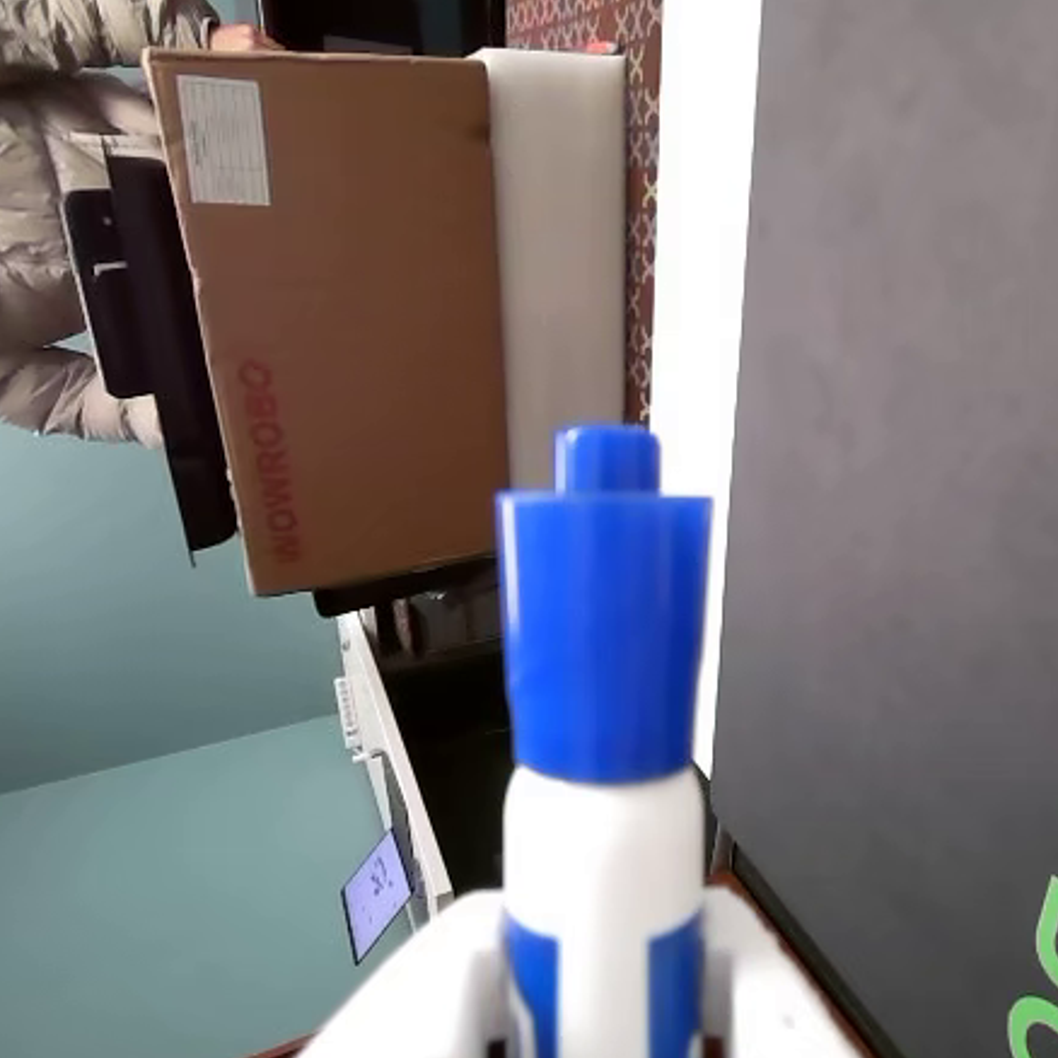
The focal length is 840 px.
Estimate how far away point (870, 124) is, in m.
0.245
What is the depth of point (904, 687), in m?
0.272
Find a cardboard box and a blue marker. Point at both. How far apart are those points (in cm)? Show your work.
Cardboard box: at (339, 310), depth ≈ 58.2 cm
Blue marker: at (605, 747), depth ≈ 8.3 cm
Gap across the image ≈ 27.0 cm
Depth gap = 58.2 - 8.3 = 49.9 cm
Straight-line distance = √(gap across the image² + depth gap²) = √(27.0² + 49.9²) = 56.7 cm
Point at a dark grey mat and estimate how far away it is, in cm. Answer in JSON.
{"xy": [1003, 431], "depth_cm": 22.1}
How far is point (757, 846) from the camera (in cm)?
37.4
